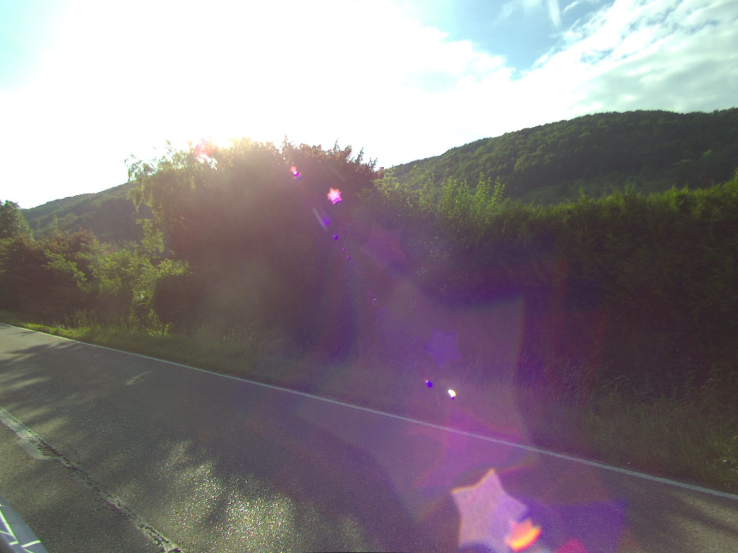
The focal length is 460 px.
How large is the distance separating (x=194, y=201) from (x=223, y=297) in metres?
3.13

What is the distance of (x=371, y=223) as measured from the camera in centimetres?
1057

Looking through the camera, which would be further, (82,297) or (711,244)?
(82,297)

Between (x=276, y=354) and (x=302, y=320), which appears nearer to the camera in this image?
(x=276, y=354)

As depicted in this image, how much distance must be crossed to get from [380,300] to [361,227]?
2210 millimetres

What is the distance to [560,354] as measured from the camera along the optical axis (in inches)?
353

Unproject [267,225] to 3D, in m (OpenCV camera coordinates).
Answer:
(-3.22, -1.59, 14.52)

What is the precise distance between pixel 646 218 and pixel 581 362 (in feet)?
9.18

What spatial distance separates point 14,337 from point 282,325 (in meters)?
7.77

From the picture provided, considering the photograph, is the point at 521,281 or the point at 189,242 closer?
the point at 521,281

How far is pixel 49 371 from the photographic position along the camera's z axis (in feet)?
25.5

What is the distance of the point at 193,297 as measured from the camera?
14.7 m

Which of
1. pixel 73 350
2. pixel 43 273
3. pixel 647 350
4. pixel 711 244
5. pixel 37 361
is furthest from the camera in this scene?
pixel 43 273

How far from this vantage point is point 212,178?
1668 centimetres

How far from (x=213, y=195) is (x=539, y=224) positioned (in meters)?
10.3

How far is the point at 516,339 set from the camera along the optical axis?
374 inches

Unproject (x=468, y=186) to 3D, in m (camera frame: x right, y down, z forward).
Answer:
(2.05, -1.79, 9.48)

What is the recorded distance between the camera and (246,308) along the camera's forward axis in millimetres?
16825

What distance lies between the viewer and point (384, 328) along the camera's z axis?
37.3 ft

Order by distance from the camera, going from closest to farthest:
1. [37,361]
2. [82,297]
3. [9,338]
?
1. [37,361]
2. [9,338]
3. [82,297]

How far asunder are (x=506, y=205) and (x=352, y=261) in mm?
3643

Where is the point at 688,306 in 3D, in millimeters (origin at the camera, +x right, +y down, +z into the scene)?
(5347, 492, 7820)

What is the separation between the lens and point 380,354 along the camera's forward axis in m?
11.6
